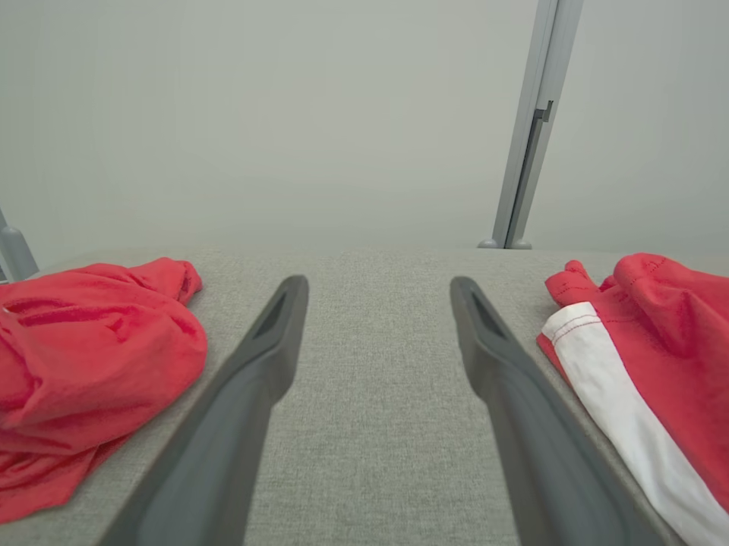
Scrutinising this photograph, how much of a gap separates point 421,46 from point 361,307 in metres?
0.47

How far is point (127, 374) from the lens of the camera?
19.4 cm

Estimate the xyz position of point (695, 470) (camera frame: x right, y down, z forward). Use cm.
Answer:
(16.8, 10.1, 17.3)

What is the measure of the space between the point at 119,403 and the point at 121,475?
42 millimetres

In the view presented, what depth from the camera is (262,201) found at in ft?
2.33

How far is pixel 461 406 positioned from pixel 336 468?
0.08m

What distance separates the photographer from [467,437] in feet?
0.69

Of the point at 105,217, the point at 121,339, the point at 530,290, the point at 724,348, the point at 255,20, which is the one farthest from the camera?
the point at 105,217

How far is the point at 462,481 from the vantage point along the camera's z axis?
0.19m

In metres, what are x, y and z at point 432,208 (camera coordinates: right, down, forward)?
(0.130, -0.124, 0.698)

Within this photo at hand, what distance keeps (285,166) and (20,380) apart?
55.7cm

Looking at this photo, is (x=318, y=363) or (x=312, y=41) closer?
(x=318, y=363)

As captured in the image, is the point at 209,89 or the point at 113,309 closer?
the point at 113,309

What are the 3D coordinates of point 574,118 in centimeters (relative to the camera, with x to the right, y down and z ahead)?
(36.1, -26.6, 60.2)

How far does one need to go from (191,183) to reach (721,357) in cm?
75.8

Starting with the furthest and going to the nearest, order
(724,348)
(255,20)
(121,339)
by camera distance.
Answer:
1. (255,20)
2. (121,339)
3. (724,348)

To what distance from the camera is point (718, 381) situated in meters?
0.18

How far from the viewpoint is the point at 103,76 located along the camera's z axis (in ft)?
2.01

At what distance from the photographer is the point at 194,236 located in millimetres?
756

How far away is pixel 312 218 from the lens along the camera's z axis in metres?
0.72

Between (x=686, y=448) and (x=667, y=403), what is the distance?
0.03 metres

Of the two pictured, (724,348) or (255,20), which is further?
(255,20)

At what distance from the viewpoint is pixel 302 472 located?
196 mm
